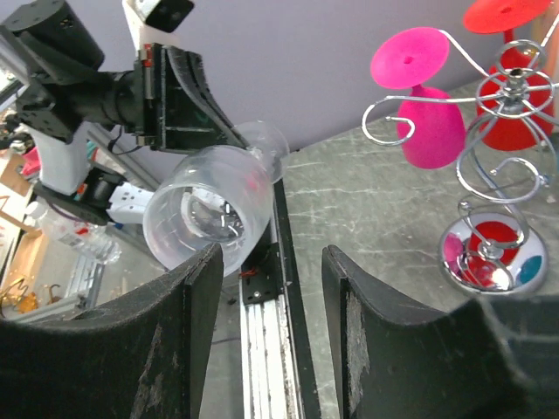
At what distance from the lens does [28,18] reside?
0.296 m

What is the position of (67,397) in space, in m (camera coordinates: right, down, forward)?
(-0.031, 0.027, 0.048)

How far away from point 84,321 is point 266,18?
0.663 meters

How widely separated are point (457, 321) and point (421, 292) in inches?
21.51

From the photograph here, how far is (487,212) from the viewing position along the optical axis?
550mm

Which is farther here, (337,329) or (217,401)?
(217,401)

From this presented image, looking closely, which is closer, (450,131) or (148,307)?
(148,307)

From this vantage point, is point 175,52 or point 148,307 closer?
point 148,307

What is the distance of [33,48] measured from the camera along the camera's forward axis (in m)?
0.302

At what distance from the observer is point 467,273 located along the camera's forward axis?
507 mm

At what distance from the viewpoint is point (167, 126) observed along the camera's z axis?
322 mm

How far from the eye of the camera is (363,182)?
700mm

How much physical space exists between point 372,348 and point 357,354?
0.015 meters

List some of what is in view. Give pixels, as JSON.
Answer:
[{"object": "clear glass", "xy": [210, 214]}]

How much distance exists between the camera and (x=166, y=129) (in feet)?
1.055

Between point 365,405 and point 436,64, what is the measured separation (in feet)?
1.075

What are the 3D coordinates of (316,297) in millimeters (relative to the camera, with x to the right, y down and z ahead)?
(53, 157, 600)

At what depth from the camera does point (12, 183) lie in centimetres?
243.3
